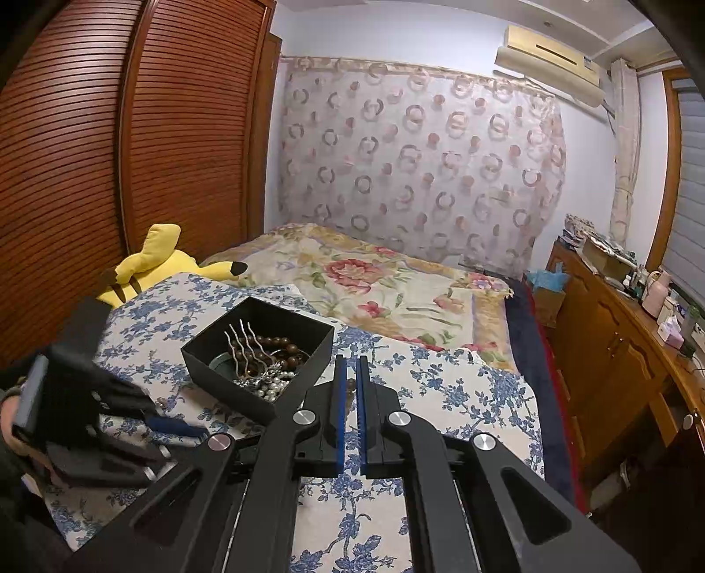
Operator: what is distance between the surface at x=215, y=187 and the surface at x=250, y=322
Robot: approx. 103.7 centimetres
Operator: Looking at this photo, what's the depth of the surface at x=215, y=187?
Robot: approx. 108.4 centimetres
Operator: Could you estimate how far the surface at x=360, y=200 is from the camera?
Robot: approx. 208.4 centimetres
Operator: Which is nearest the camera out of the surface at x=560, y=162 and the surface at x=250, y=322?
Robot: the surface at x=250, y=322
